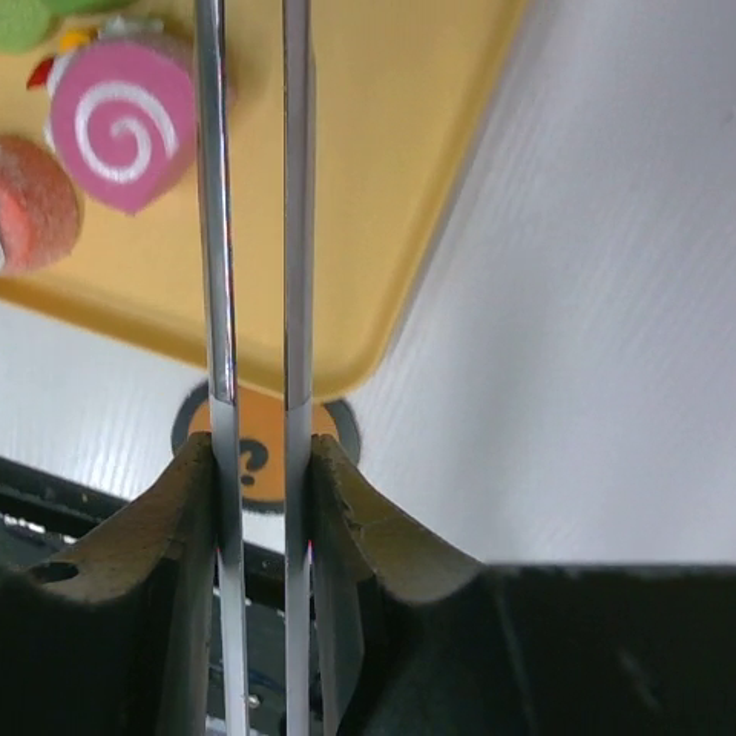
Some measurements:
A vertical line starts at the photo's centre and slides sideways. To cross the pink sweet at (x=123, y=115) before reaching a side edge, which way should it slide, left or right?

Left.

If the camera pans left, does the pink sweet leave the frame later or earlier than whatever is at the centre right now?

Later.

